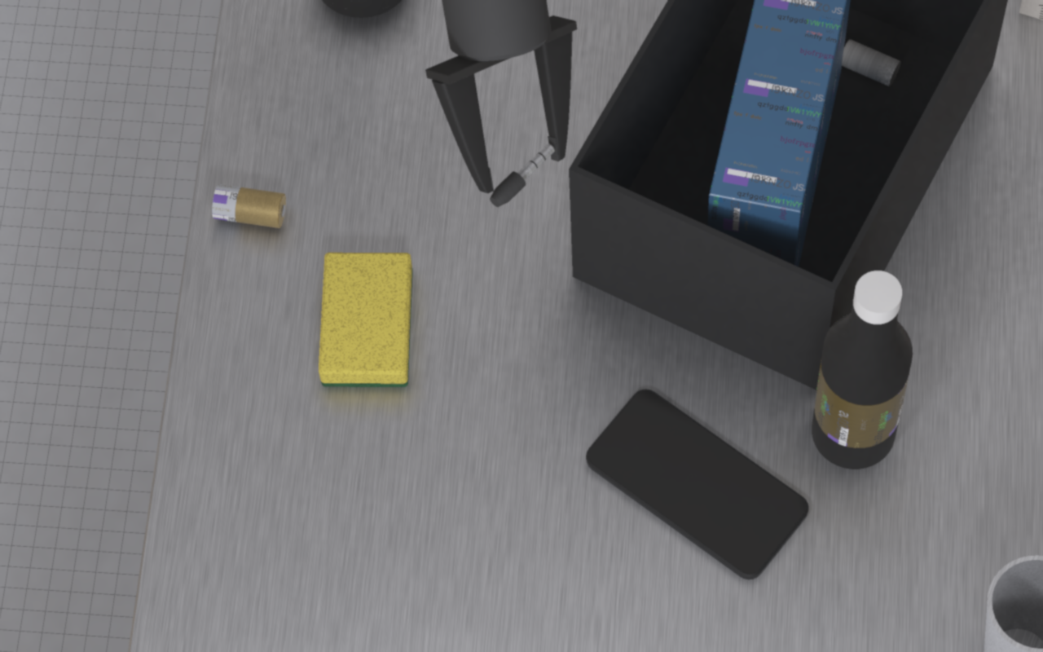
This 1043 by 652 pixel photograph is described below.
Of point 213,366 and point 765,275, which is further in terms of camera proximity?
point 213,366

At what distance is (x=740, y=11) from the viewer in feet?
7.44

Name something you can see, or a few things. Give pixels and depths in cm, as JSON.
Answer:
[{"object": "sponge", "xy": [366, 319], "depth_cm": 214.5}, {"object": "phone", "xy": [697, 483], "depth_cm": 210.3}]

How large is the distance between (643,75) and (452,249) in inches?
8.21

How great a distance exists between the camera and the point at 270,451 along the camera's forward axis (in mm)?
2133

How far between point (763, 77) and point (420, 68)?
31.8 centimetres

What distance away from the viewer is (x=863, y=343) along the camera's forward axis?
6.412ft

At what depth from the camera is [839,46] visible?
2122 millimetres

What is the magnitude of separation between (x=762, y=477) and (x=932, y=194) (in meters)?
0.26

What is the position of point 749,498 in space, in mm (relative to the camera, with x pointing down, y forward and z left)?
(121, 2098, -160)

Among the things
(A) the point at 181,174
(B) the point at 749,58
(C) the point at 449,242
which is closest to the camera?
(B) the point at 749,58

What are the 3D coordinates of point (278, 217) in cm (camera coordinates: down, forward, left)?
(-8.0, 218.8, 17.8)

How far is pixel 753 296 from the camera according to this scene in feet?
6.75

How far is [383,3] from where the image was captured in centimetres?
226.4

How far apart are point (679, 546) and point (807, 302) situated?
202mm

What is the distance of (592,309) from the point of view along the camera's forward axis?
2.17 m

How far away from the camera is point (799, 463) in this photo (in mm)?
2116

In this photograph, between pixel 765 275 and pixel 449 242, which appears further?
pixel 449 242
